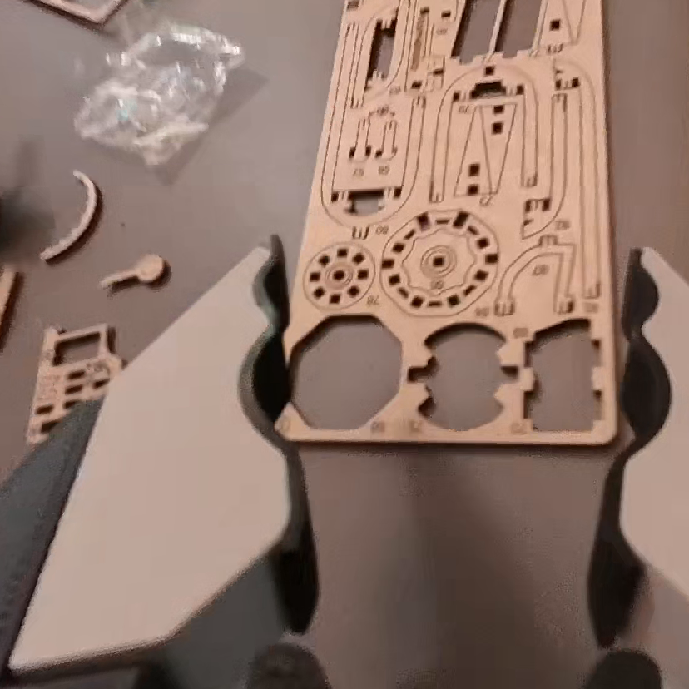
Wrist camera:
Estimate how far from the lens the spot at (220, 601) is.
~7.0 centimetres.

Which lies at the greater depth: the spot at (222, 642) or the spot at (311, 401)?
The spot at (311, 401).

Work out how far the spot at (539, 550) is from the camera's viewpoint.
~15.0 centimetres.

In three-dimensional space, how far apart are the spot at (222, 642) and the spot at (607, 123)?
~17.2 centimetres.

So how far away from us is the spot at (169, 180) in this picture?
~24.1 centimetres.

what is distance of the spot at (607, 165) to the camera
~17.7 centimetres.

